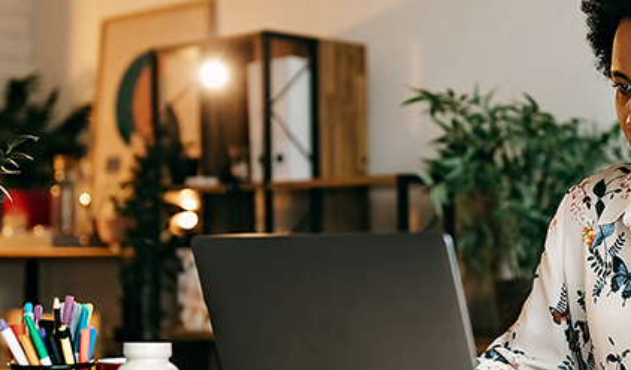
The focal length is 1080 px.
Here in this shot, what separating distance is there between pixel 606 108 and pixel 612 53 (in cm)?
94

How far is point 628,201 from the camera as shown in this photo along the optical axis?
5.39 feet

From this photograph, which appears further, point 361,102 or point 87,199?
point 87,199

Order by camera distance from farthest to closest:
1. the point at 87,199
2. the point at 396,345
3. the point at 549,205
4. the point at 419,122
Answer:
the point at 87,199 > the point at 419,122 > the point at 549,205 > the point at 396,345

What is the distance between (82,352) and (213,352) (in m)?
2.12

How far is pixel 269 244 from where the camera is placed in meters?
1.10

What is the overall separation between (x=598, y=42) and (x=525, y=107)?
735 mm

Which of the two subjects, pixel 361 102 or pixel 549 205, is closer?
pixel 549 205

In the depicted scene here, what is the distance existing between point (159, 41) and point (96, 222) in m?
0.72

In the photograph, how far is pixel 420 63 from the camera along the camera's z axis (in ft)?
10.5

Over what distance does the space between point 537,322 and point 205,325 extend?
5.79 feet

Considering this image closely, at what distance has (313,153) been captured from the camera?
10.6 feet

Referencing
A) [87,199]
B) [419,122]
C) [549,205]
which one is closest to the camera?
[549,205]

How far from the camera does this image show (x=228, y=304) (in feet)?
3.82

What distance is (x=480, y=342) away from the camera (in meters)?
2.62

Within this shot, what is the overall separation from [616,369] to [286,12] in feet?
7.31

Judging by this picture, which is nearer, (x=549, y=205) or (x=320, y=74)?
(x=549, y=205)

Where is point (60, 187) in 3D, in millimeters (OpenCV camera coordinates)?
(-963, 12, 4204)

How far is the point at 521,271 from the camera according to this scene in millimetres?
2587

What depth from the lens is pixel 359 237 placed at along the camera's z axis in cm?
101

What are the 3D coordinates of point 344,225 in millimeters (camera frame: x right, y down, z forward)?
(91, 124, 3304)

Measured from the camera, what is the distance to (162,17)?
13.1 ft

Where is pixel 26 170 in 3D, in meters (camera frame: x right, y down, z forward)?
(-1.11, -0.06, 4.29)
